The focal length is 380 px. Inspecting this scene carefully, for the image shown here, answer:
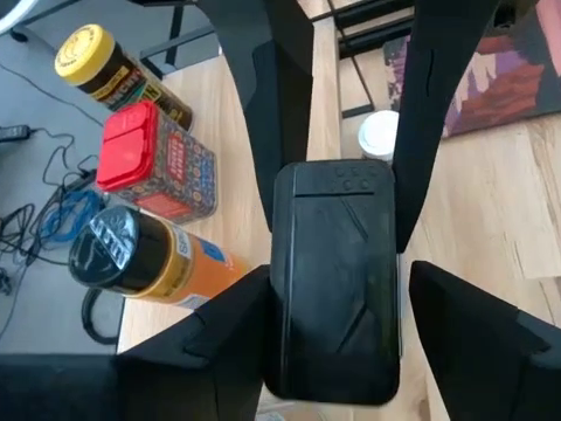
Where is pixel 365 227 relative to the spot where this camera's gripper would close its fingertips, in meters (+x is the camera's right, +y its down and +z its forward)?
(0.000, -0.016, -0.018)

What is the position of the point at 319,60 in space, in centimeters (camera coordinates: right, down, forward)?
(3.5, -13.1, 32.9)

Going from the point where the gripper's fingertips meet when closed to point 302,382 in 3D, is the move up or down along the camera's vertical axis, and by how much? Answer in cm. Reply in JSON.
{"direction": "down", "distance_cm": 1.8}

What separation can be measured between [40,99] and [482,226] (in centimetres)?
279.3

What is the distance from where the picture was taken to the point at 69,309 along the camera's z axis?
5.586ft

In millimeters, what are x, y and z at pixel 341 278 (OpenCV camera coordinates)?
(14, 16, 87)

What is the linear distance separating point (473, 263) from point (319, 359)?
0.319 m

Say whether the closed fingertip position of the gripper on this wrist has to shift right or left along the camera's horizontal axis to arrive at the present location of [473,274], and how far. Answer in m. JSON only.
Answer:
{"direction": "right", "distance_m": 0.164}

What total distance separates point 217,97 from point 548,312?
358mm

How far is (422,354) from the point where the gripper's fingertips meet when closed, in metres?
0.283

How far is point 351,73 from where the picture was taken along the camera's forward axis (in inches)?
19.50

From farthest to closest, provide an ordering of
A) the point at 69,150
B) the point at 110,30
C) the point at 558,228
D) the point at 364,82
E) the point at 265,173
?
1. the point at 110,30
2. the point at 69,150
3. the point at 364,82
4. the point at 558,228
5. the point at 265,173

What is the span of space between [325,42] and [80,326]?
1.689 metres

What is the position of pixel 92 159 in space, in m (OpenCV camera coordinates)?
(-0.944, -0.257, 2.006)

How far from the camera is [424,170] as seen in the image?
0.317 feet

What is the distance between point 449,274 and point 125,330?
29.4cm

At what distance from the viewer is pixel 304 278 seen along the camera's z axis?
0.088 meters

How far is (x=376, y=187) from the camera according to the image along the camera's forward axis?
0.093 metres

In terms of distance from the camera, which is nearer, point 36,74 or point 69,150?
point 69,150

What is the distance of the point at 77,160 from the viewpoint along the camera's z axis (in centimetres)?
206.5

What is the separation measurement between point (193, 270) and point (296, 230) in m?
0.146

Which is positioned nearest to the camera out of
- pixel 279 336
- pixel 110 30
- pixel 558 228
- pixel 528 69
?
pixel 279 336

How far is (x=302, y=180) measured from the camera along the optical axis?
0.096 m

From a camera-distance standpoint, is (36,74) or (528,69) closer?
(528,69)

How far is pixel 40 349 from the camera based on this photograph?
1695 millimetres

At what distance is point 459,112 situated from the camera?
0.400m
